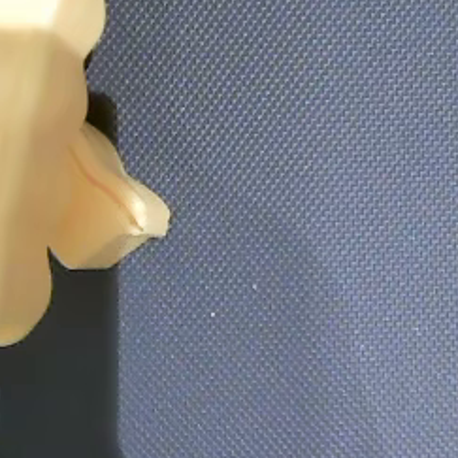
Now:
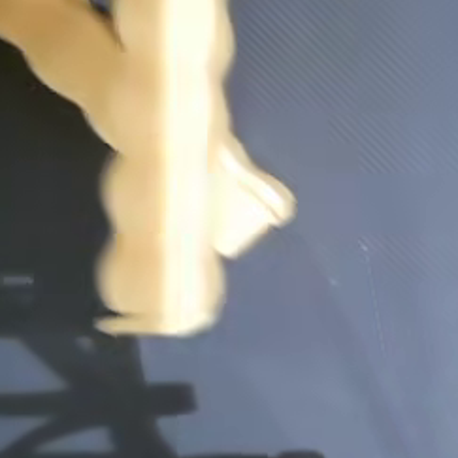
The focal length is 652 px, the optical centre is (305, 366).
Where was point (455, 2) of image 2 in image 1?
[368, 22]
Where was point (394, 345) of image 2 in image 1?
[282, 396]
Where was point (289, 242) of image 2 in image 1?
[167, 265]
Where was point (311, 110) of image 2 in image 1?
[204, 120]
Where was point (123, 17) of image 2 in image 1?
out of view
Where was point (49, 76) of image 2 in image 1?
out of view
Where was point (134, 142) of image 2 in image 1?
out of view
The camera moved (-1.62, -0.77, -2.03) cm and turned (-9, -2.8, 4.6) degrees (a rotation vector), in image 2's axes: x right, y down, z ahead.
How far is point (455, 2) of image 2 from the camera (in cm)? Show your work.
In image 1: (368, 22)
Lens distortion: small
Corrected for the turn = (368, 22) rotated by (9, 2.8, -4.6) degrees = (373, -130)
Disparity in y = -130 - 2 = -132 px
Pixels from centre = -130 - 366 = -496 px
Depth = (focal length * move down - pixels from centre * move ahead) / disparity = (652 * (-0.77) - (-496) * (-2.03)) / (-132) = (-502.04 - 1006.88) / (-132) = -1508.92 / (-132) = 11.4 cm
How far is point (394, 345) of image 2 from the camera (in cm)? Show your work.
In image 1: (282, 396)
Lens distortion: small
Corrected for the turn = (282, 396) rotated by (9, 2.8, -4.6) degrees = (312, 294)
Disparity in x = 312 - 394 = -82 px
Pixels from centre = 312 - 305 = 7 px
Depth = (focal length * move right - pixels from centre * move ahead) / disparity = (652 * (-1.62) - 7 * (-2.03)) / (-82) = (-1056.24 - (-14.21)) / (-82) = -1042.03 / (-82) = 12.7 cm
